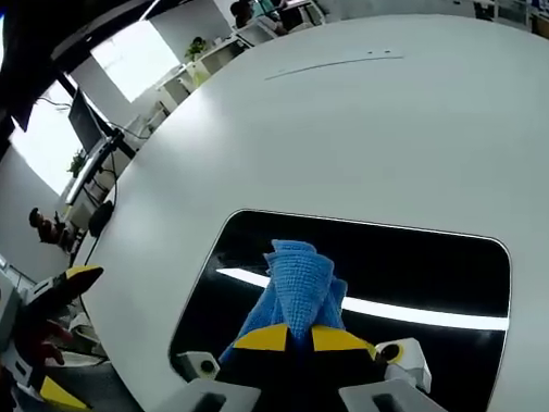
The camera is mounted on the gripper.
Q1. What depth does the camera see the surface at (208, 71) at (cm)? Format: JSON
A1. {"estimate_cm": 316.0}

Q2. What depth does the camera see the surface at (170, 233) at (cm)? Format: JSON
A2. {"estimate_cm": 25.7}

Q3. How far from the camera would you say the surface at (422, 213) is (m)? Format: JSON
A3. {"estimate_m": 0.133}

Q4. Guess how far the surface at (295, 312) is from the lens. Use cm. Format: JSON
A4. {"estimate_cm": 9.2}

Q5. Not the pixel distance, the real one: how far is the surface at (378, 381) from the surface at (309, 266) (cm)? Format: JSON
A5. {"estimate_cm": 6.0}

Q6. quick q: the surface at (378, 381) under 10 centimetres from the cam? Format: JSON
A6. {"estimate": true}

